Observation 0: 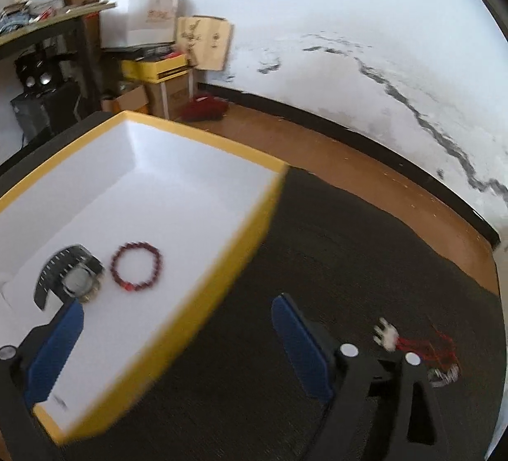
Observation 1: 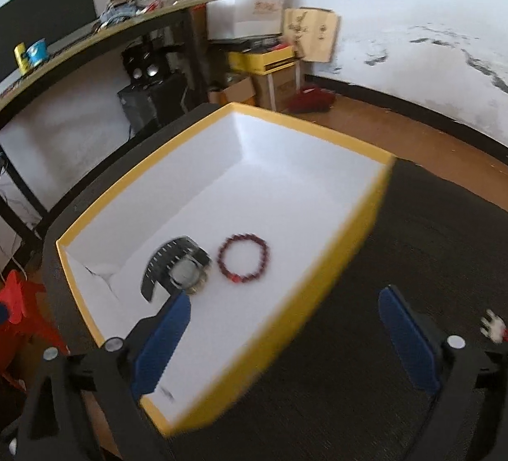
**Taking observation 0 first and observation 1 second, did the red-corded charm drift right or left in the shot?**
right

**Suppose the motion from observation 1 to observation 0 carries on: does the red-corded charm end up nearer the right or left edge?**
left

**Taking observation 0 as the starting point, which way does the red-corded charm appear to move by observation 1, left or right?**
right

